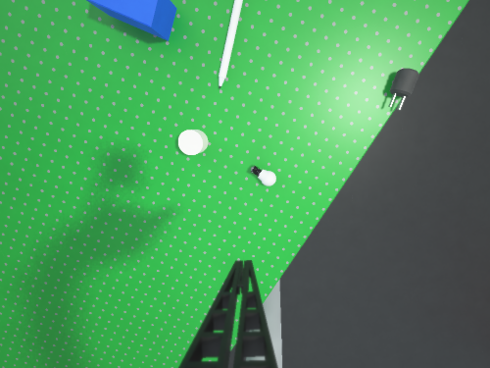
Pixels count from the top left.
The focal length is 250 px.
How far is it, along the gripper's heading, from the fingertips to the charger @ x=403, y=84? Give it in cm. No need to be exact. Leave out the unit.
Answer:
22
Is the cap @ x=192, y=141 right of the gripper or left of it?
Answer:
left
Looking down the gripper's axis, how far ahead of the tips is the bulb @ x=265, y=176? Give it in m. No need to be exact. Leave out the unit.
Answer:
0.24
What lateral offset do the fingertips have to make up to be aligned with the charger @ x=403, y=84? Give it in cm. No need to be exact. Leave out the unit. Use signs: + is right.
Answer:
19
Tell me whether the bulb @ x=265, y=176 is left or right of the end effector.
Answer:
right
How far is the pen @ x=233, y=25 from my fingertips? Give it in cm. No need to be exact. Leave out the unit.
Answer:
32
